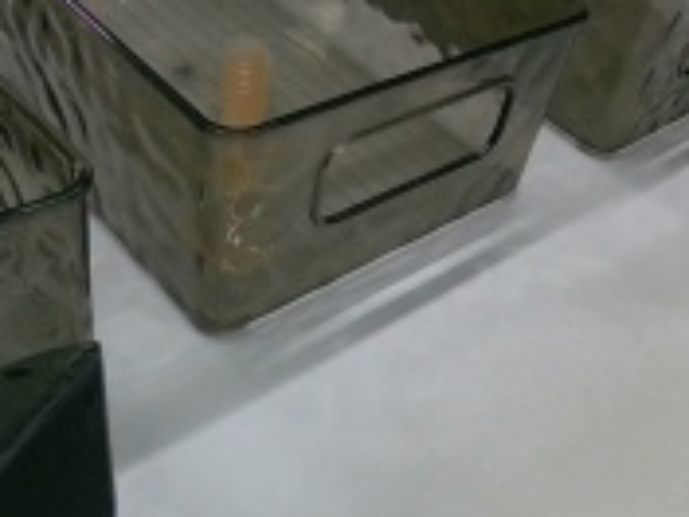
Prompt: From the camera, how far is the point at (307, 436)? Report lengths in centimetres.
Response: Approximately 23.8 cm

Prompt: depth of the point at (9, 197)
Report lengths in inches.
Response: Approximately 9.4 in

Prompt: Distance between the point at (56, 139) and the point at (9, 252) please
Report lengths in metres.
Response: Approximately 0.032 m

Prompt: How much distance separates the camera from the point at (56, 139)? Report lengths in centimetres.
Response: Approximately 20.0 cm

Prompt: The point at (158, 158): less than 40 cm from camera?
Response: Yes

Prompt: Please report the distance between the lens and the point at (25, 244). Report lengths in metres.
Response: Approximately 0.185 m

